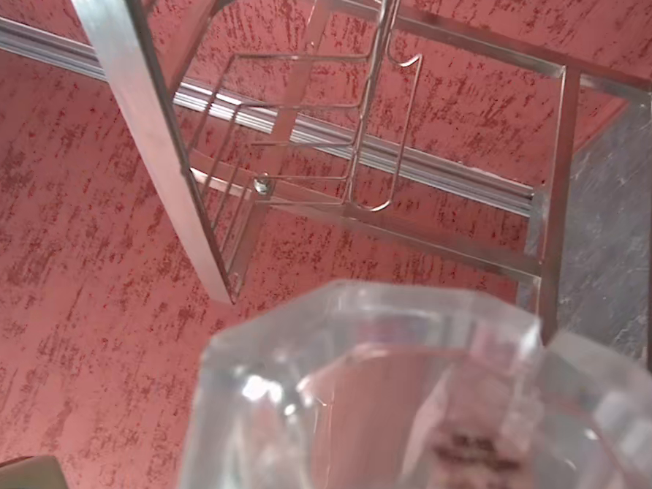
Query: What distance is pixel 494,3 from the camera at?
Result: about 52.2cm
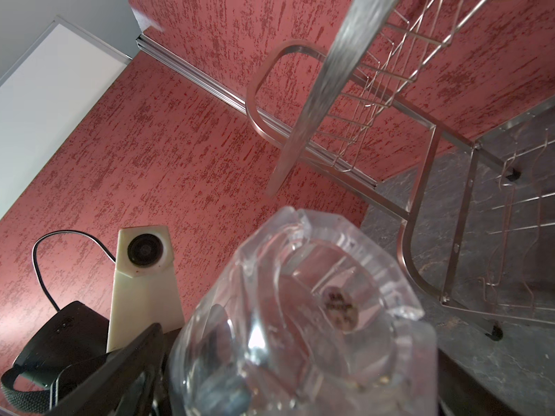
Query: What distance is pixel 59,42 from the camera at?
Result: about 76.1cm
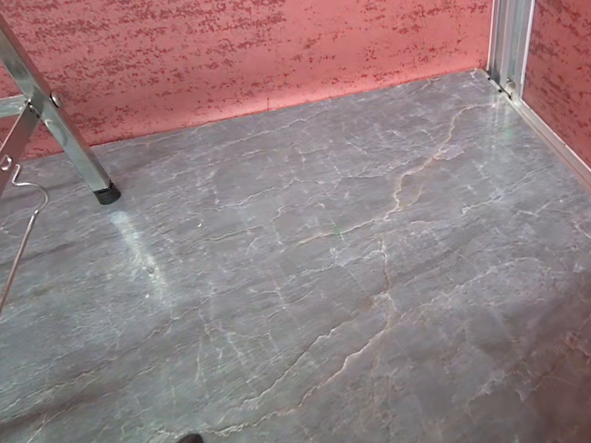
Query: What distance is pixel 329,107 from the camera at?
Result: about 43.7cm
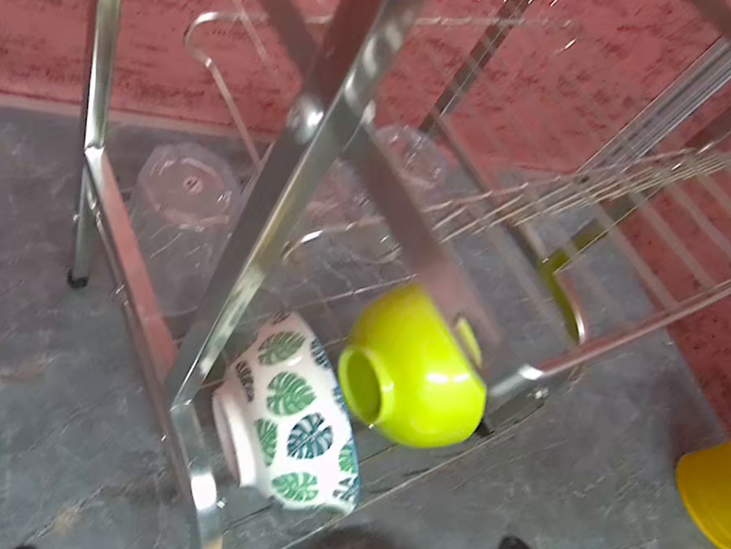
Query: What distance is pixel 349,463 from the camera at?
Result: about 30.1cm
